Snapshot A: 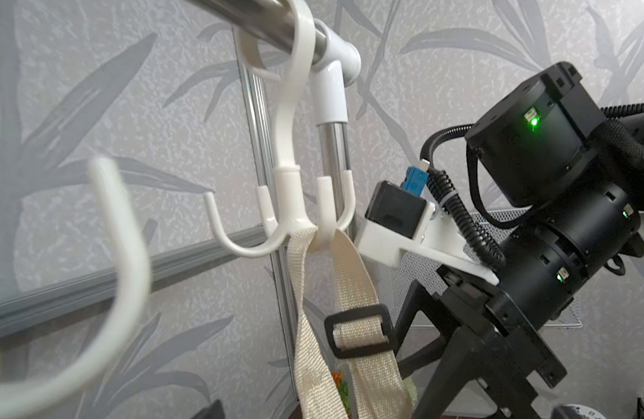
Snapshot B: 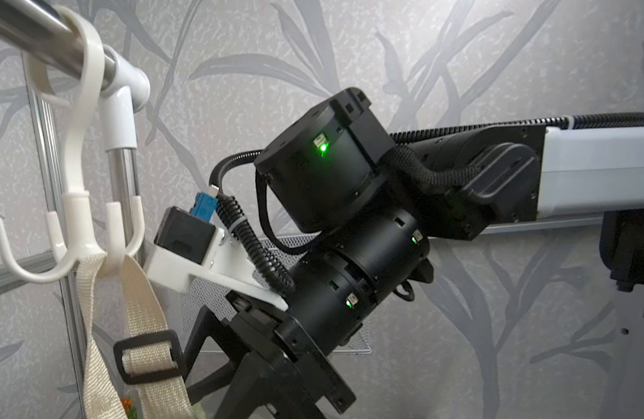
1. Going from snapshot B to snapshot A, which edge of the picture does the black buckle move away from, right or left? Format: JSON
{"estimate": "left"}
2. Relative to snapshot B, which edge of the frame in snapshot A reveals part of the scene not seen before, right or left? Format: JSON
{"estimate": "left"}
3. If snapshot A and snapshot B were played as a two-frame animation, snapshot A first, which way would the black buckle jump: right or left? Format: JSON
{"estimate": "left"}
